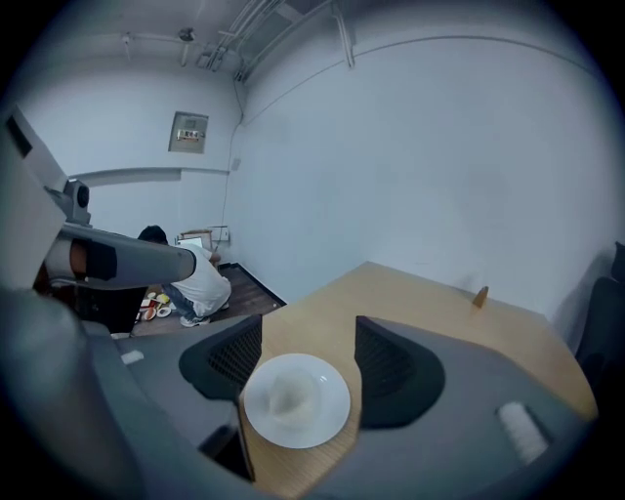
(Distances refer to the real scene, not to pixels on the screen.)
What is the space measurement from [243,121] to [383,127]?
1.854m

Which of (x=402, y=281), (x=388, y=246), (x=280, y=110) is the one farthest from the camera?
(x=280, y=110)

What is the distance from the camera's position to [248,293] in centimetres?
149.7

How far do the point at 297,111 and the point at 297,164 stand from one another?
0.455 m

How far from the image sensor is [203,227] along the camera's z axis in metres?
1.641

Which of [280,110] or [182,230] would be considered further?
[182,230]

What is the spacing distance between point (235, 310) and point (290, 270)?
2.171 feet

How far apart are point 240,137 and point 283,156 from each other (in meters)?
1.060

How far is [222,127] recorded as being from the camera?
139.4 cm

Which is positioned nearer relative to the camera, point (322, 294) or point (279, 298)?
point (322, 294)

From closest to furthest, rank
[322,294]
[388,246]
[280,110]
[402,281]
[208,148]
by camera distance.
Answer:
[322,294]
[402,281]
[388,246]
[280,110]
[208,148]

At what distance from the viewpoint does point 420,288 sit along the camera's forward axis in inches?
19.62

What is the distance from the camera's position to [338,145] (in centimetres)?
76.0

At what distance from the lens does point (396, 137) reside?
0.549 metres

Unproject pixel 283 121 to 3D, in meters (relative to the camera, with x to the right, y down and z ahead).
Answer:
(-0.242, -1.061, 1.017)

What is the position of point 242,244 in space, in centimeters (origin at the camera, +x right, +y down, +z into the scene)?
(-89.5, -3.3, 179.7)

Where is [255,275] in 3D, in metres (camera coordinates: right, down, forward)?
(-0.675, 0.340, 1.671)

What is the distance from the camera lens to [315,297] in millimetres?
434

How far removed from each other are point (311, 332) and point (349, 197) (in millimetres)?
697

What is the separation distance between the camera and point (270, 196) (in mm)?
1261

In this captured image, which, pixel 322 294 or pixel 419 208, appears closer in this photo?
pixel 322 294

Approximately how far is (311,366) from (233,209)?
6.768 feet

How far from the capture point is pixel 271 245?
1.354 meters
